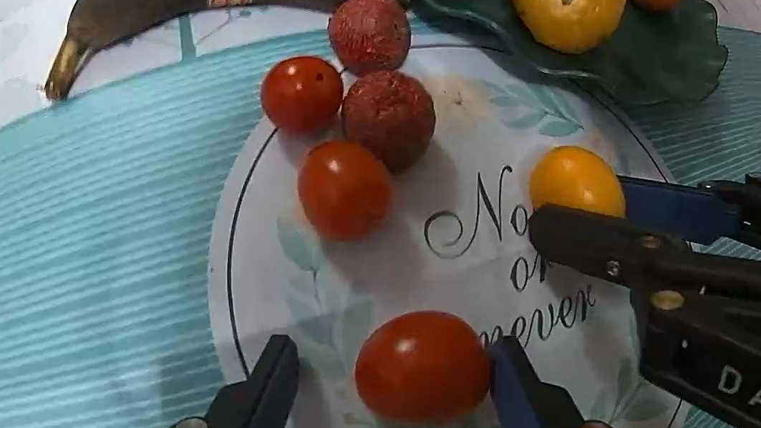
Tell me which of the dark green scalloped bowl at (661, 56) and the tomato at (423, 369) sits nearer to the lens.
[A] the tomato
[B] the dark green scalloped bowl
[A] the tomato
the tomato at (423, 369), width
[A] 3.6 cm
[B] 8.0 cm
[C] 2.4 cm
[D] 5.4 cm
[A] 3.6 cm
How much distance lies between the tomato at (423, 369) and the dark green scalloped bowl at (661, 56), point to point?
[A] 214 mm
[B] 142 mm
[A] 214 mm
